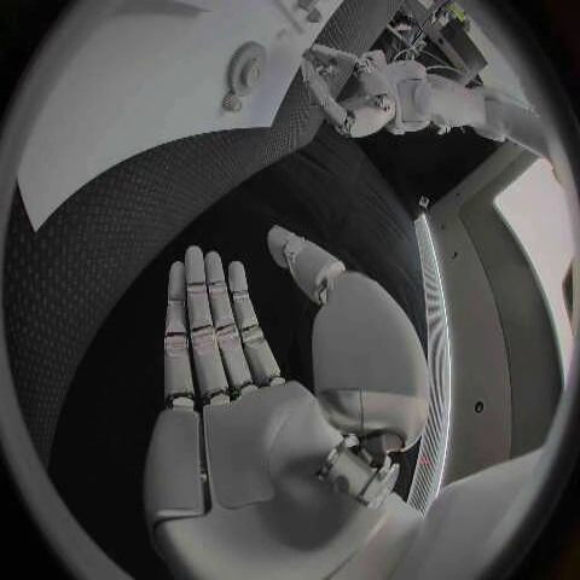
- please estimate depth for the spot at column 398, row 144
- 1.55 meters
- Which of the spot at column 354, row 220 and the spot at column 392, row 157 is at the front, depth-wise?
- the spot at column 354, row 220
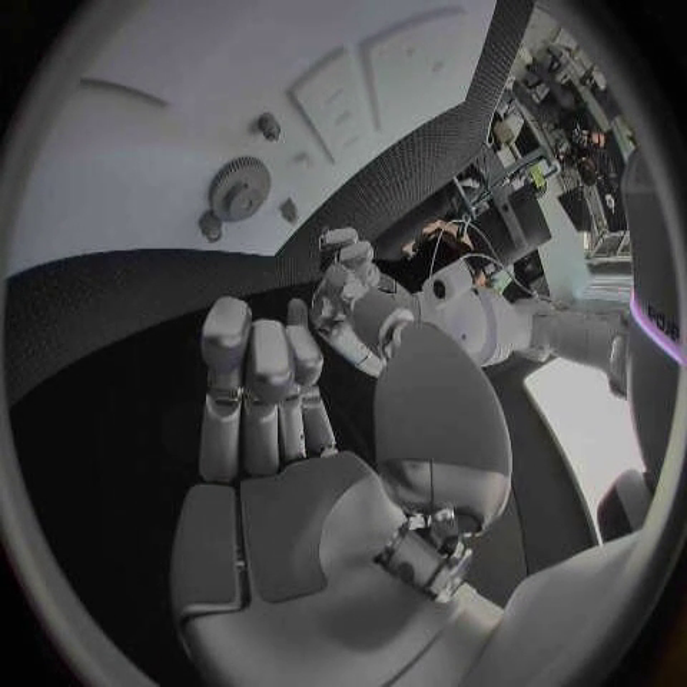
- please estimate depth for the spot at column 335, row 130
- 0.15 meters
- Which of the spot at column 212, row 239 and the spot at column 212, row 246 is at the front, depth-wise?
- the spot at column 212, row 239
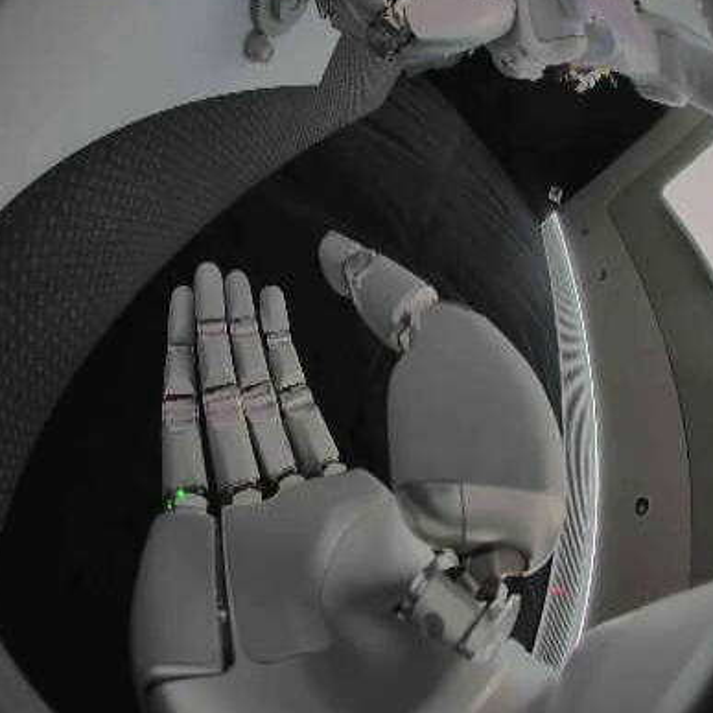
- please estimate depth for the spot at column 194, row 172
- 0.18 meters
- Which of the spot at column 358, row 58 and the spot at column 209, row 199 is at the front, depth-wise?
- the spot at column 209, row 199
